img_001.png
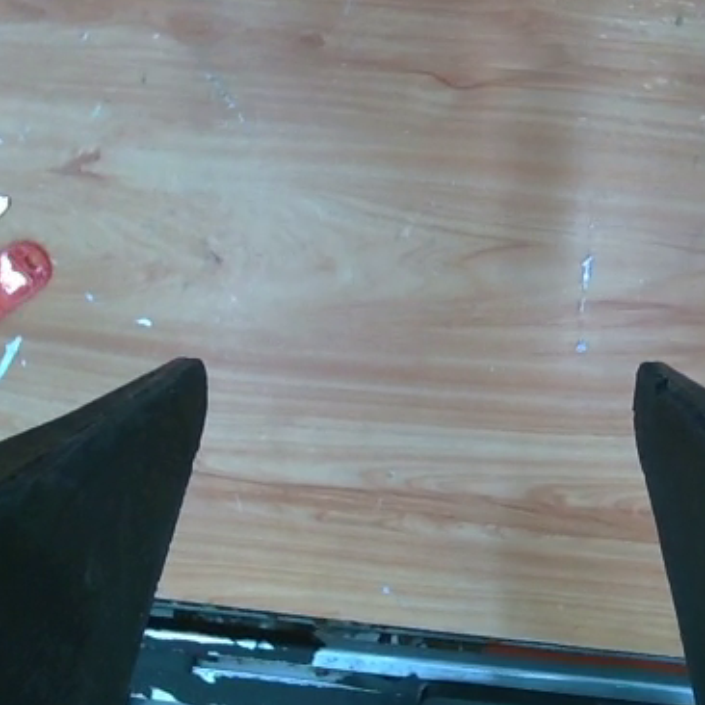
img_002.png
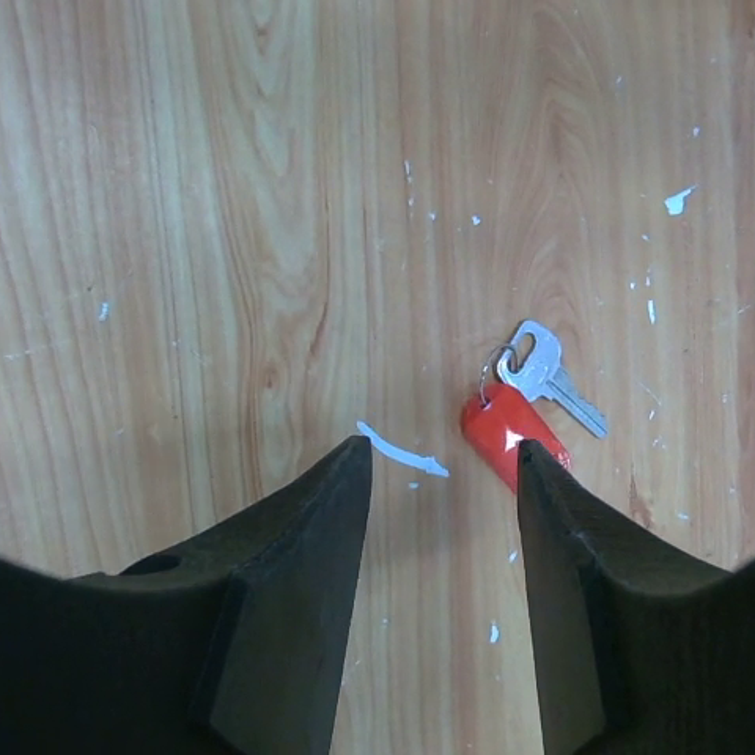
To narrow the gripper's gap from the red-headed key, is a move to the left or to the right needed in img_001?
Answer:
left
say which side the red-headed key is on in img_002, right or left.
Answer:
right
